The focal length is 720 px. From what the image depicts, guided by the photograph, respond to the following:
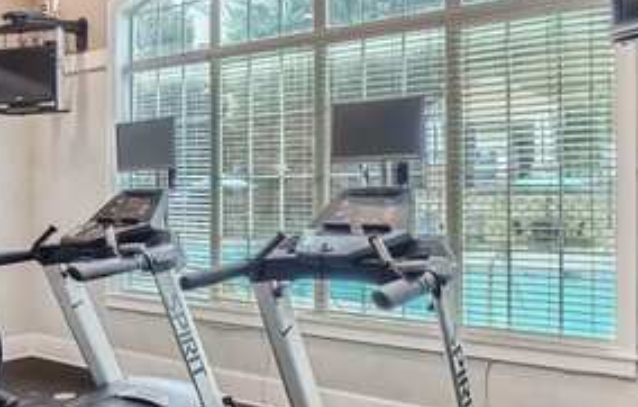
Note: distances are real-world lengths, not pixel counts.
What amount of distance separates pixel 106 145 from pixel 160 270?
7.78ft

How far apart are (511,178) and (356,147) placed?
988 mm

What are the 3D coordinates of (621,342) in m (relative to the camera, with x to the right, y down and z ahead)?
(1.44, 0.67, 3.45)

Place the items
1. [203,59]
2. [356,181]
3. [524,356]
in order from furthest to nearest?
[203,59] > [356,181] > [524,356]

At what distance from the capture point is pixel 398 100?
3277 mm

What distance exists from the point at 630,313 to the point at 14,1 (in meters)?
5.40

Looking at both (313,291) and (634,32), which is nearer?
(634,32)

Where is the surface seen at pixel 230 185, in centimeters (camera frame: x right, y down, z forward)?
(-62, -11, 502)

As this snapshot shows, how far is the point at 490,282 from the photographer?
389cm

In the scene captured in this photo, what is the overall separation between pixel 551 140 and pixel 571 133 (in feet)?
0.34

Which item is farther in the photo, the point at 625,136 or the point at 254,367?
the point at 254,367

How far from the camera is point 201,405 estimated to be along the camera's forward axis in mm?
3675

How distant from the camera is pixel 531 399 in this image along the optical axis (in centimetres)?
367

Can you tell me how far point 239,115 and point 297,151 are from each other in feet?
1.98

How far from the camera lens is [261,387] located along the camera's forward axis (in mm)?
4623

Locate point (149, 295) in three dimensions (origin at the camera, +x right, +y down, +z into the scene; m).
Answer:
(-1.30, 0.71, 5.43)

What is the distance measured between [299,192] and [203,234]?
917 millimetres

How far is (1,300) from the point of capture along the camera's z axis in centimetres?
594

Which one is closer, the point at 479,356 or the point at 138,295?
the point at 479,356

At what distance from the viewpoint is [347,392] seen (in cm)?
427

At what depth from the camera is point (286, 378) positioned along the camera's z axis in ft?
10.8

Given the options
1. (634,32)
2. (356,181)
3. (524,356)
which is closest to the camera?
(634,32)

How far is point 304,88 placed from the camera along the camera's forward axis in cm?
470
